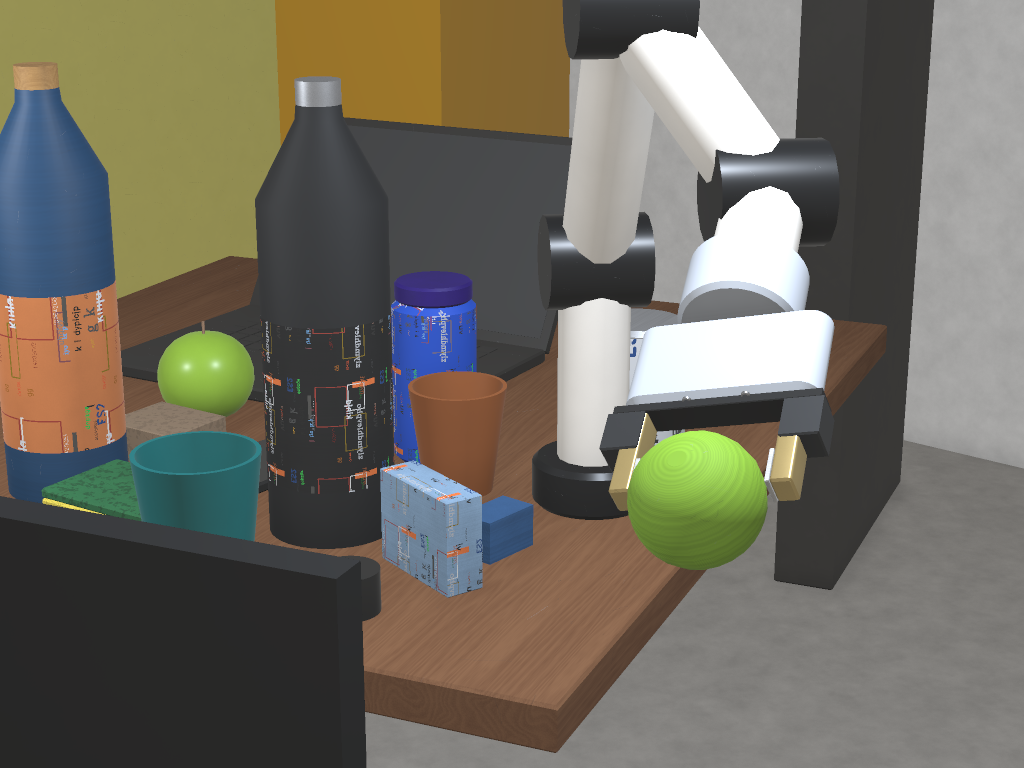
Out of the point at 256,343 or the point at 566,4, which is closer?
the point at 566,4

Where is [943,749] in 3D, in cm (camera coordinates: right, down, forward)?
(66.9, 56.7, 267.3)

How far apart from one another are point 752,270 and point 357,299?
0.284 m

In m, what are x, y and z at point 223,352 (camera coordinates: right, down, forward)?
(-0.234, -0.026, 1.401)

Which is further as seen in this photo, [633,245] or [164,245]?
[164,245]

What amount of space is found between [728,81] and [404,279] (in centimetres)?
35.5

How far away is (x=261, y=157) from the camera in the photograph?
4623 millimetres

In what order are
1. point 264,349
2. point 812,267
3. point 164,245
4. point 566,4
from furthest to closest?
point 164,245, point 812,267, point 264,349, point 566,4

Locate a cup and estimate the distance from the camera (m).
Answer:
(459, 425), 1.231 m

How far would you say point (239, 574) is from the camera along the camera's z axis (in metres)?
0.691

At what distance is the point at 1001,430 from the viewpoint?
3.893 meters

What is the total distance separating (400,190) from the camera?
1709 mm

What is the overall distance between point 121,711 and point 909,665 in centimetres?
239.1

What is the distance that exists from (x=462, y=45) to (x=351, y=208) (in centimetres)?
213.4

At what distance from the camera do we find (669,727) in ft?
8.991

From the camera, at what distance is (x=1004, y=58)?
3688 mm

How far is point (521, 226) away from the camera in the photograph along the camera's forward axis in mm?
1637

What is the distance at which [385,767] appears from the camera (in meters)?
2.622
